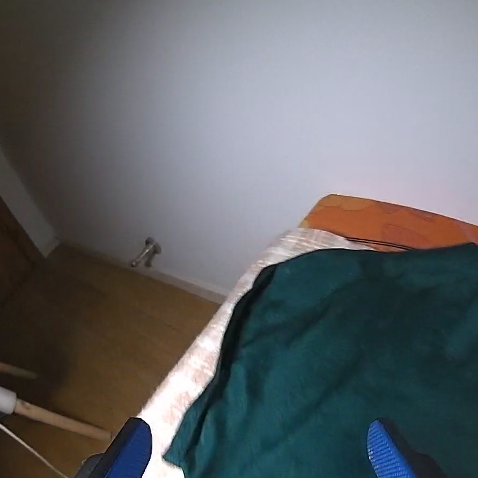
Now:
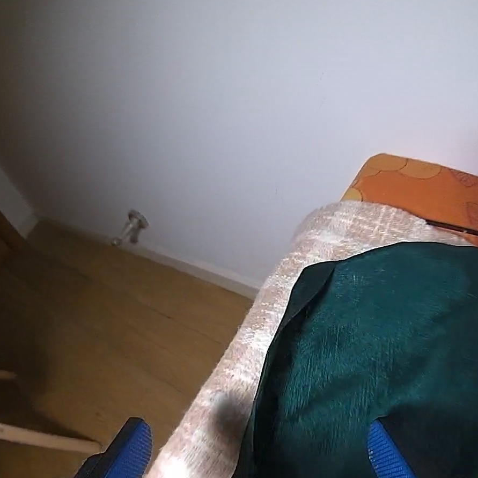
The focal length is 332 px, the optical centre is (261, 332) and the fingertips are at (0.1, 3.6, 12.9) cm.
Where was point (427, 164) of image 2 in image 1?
[362, 200]
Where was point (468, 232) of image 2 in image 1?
[377, 243]
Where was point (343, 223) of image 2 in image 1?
[290, 242]
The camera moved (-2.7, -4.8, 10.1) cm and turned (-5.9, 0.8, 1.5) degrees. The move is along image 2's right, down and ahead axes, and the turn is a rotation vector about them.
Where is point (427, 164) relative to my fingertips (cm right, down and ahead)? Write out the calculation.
In image 1: (362, 200)
Lens distortion: too large to triangulate
Depth by eye: about 19.9 cm
Right of the camera: about 12.3 cm
Down from the camera: about -12.3 cm
From the fingertips = (right, down, depth) - fingertips = (12.3, -12.3, 19.9) - (0.1, 3.6, 12.9) = (12.2, -15.9, 7.0) cm
Is that point where the fingertips would close? no
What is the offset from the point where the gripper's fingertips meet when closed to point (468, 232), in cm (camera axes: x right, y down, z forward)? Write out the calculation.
In image 1: (377, 243)
Lens distortion: too large to triangulate
Depth by eye: about 16.1 cm
Right of the camera: about 12.2 cm
Down from the camera: about -5.9 cm
From the fingertips = (right, down, depth) - fingertips = (12.2, -5.9, 16.1) - (0.1, 3.6, 12.9) = (12.1, -9.5, 3.2) cm
Is that point where the fingertips would close? no
